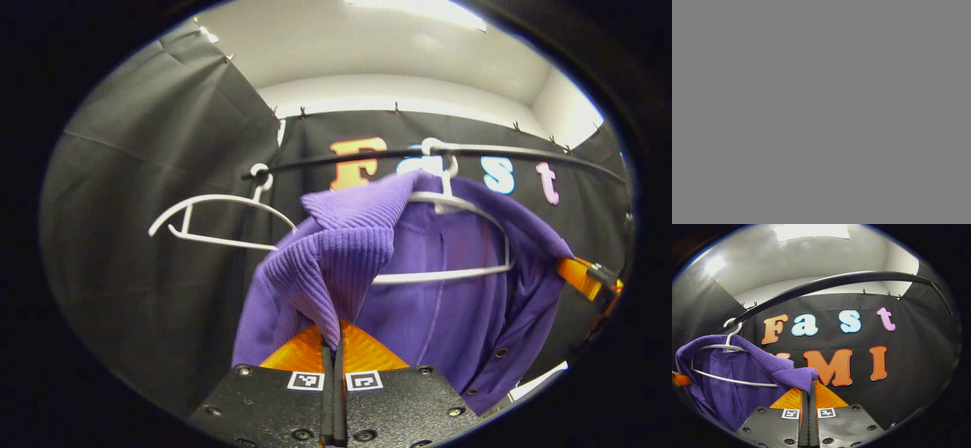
Prompt: Can you tell me which is farther away, the rail at (824, 285) or the surface at (734, 340)?
Response: The surface at (734, 340).

Prompt: The surface at (734, 340) from the rail at (824, 285), distance? Roughly is fine.
Response: 28 cm.

Prompt: How much farther away does the surface at (826, 270) sit than the surface at (876, 376)? Roughly is fine.
Response: 113 cm.

Prompt: What distance is the surface at (806, 386) from the camera at? Roughly is fine.
Response: 11 cm.

